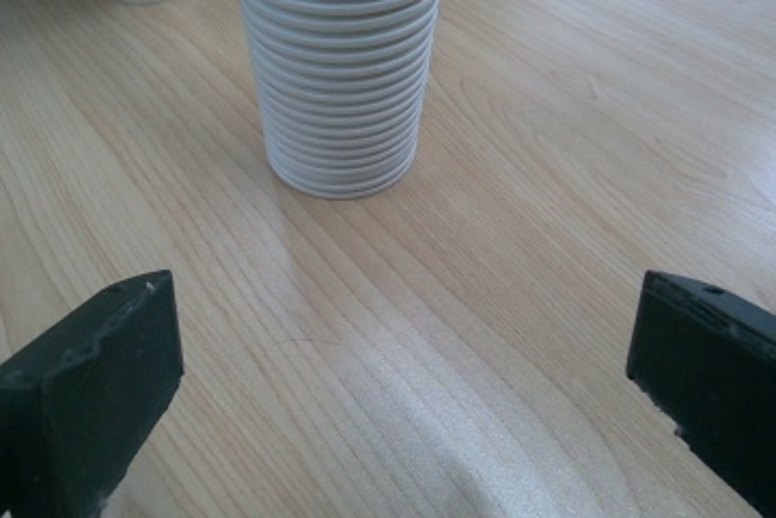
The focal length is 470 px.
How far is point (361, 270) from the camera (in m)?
0.192
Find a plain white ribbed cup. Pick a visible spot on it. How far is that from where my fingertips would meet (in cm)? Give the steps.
Where the fingertips would meet: pixel (398, 285), depth ≈ 11.2 cm
Plain white ribbed cup: pixel (341, 50), depth ≈ 15.4 cm
Forward = object depth − fingertip depth = 15.4 − 11.2 = 4.2 cm
Right of the fingertips ≈ -1.5 cm
Down from the fingertips ≈ -7.5 cm
Straight-line distance = √(forward² + right² + down²) = √(4.2² + (-1.5)² + (-7.5)²) = 8.7 cm
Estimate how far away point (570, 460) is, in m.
0.152
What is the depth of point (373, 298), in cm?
18.5
